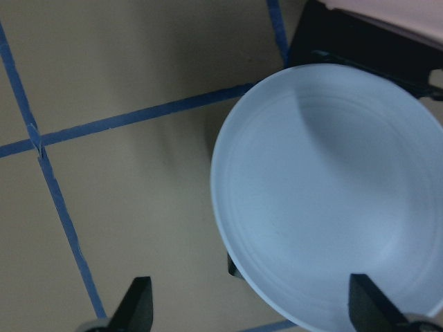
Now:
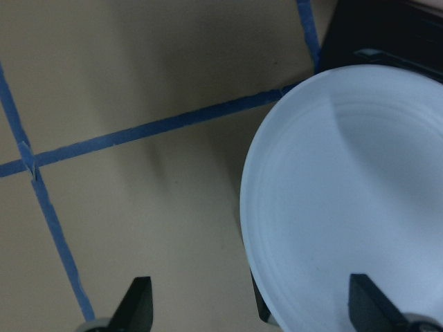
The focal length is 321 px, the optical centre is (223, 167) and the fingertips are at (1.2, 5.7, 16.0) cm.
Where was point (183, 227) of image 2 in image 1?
[170, 202]
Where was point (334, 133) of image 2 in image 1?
[298, 121]
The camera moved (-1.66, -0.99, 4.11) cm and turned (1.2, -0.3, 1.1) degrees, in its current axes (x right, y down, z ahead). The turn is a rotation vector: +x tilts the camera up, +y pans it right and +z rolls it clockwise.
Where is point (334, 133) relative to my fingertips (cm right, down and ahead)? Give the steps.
Same point in image 1: (298, 121)
Lens distortion: small
Corrected for the turn = (298, 121) rotated by (-1.2, 0.3, -1.1) degrees = (299, 126)
Shift in x = 299 - 334 = -35 px
Pixels from centre = 299 - 223 = 76 px
Depth = (focal length * move right - pixels from centre * move ahead) / shift = (321 * (-1.66) - 76 * 4.11) / (-35) = (-532.86 - 312.36) / (-35) = -845.22 / (-35) = 24.1 cm
Right of the camera = (x - centre x) * depth / focal length = (334 - 223) * 24.1 / 321 = 8.3 cm
Down from the camera = (y - centre y) * depth / focal length = (133 - 167) * 24.1 / 321 = -2.6 cm
Offset = (right, down, depth) - fingertips = (8.3, -2.6, 24.1) - (1.2, 5.7, 16.0) = (7.1, -8.3, 8.1) cm
Would the fingertips close on that exact spot? no
